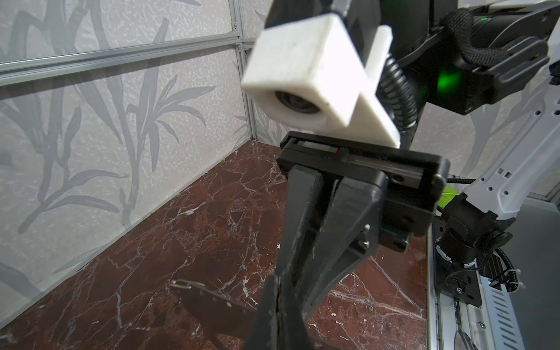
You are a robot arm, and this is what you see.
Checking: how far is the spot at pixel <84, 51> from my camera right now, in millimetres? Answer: The spot at pixel <84, 51> sits about 425 millimetres away.
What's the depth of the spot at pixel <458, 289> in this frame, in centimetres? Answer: Maybe 37.8 centimetres.
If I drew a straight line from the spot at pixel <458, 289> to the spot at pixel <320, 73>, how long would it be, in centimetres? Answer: Looks like 52.1 centimetres.
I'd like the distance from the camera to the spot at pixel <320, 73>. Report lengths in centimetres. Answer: It's about 5.3 centimetres away.
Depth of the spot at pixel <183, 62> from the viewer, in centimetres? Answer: It's about 61.9 centimetres away.
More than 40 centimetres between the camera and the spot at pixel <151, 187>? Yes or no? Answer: Yes
